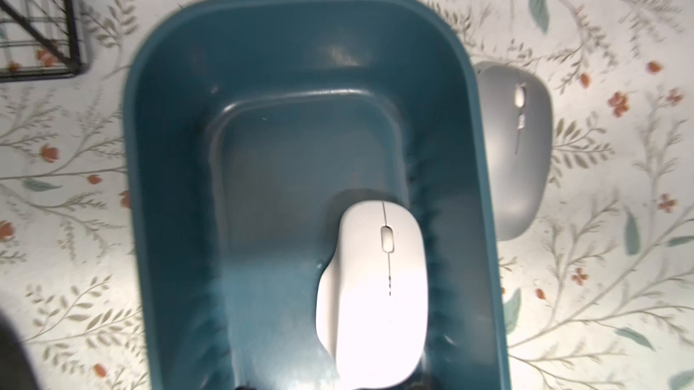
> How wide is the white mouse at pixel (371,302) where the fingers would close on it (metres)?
Roughly 0.066 m.
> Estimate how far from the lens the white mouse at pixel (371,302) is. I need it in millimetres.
Maybe 164 mm.
